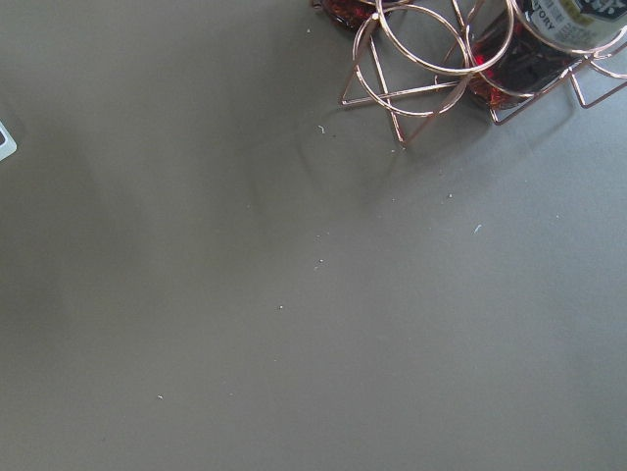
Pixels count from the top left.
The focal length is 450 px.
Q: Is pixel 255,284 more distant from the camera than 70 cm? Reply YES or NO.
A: NO.
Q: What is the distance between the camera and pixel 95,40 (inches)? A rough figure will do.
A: Approx. 14 in.
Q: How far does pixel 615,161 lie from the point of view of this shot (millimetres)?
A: Approx. 406 mm.
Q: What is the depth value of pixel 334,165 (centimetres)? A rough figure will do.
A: Approx. 36 cm.
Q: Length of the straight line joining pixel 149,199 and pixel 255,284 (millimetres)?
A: Approx. 100 mm.
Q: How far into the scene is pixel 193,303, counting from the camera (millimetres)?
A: Approx. 330 mm.
